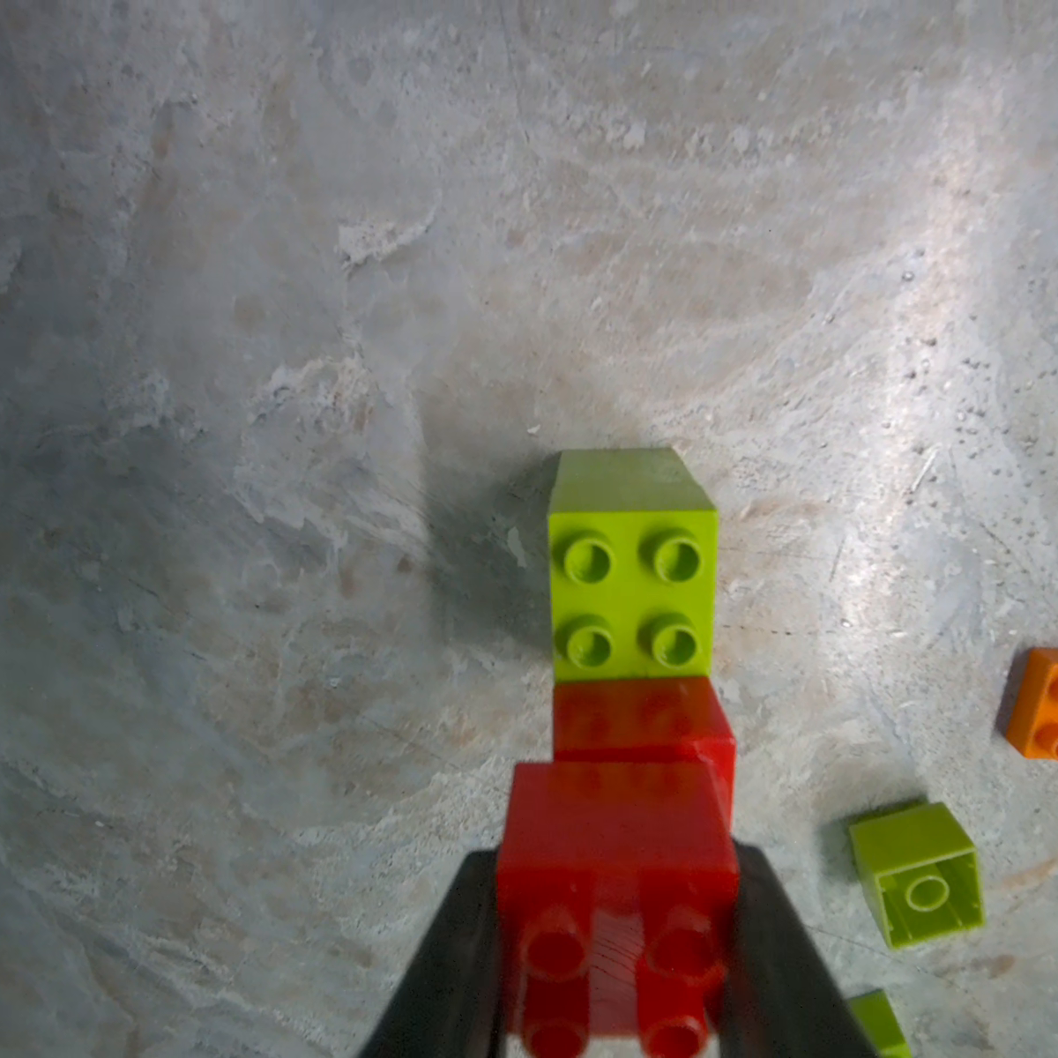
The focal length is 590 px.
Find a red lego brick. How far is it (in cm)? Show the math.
Location: (638, 721)
Edge pixels: (554, 751), (736, 751)
Span in pixels = 736 - 554 = 182 px
True span ≈ 3.2 cm
Distance = focal length · true span / span in pixels = 590 · 3.2 / 182 = 10.4 cm
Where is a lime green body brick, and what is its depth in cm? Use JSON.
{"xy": [874, 1004], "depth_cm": 22.8}
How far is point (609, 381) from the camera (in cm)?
15.7
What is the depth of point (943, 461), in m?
0.167
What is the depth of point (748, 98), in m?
0.138
